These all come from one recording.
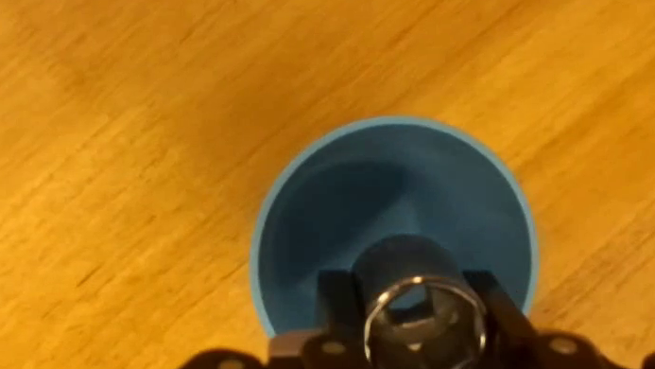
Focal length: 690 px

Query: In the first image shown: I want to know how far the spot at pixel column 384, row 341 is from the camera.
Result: 154 mm from the camera.
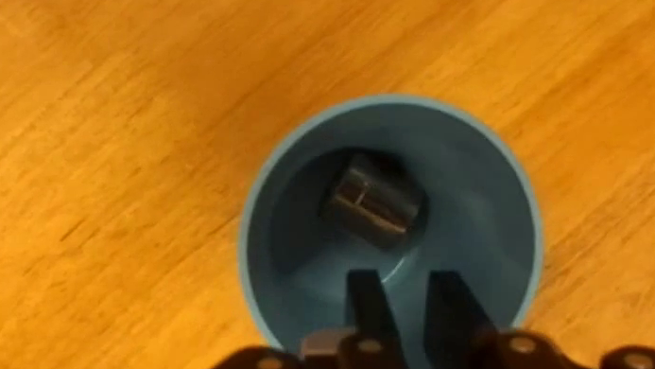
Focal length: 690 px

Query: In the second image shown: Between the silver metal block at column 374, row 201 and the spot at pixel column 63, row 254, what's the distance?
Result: Looks like 111 mm.
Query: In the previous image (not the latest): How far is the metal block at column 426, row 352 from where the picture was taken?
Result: Maybe 154 mm.
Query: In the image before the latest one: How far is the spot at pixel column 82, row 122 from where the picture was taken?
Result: About 249 mm.
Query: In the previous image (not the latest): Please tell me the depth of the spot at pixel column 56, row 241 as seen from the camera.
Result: 248 mm from the camera.
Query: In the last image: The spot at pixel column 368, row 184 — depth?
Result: About 238 mm from the camera.
